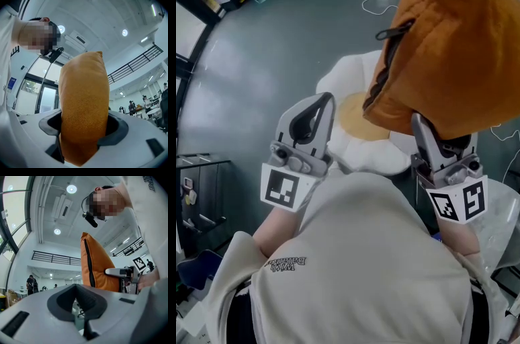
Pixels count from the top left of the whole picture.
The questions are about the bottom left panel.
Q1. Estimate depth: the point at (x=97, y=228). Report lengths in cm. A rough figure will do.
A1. Depth: 489 centimetres.

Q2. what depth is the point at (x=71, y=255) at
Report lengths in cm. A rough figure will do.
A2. I'd estimate 475 centimetres.

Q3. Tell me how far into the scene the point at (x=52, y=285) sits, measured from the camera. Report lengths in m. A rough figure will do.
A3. It's about 5.86 metres away.

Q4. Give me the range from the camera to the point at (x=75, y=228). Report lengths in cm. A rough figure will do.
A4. The camera is 446 centimetres from the point at (x=75, y=228).

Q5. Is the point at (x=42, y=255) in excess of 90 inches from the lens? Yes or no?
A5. Yes.

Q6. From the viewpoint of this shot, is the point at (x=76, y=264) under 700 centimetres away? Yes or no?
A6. Yes.

